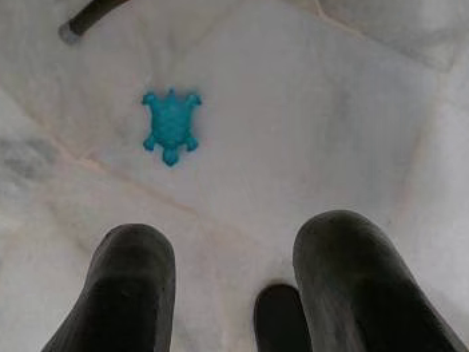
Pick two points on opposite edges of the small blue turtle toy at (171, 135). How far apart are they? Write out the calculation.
Actual span ≈ 9.0 cm
Edges: (171, 90), (171, 165)
Span in pixels = 165 - 90 = 75 px
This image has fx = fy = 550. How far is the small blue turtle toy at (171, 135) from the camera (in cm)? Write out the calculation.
Distance from the camera = focal length × actual span / span in pixels = 550 × 9.0 / 75 = 66.0 cm
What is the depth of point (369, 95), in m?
0.67
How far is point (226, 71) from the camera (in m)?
0.67
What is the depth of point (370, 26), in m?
0.67
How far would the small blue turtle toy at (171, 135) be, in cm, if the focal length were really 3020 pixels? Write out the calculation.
Distance from the camera = focal length × actual span / span in pixels = 3020 × 9.0 / 75 = 362.4 cm
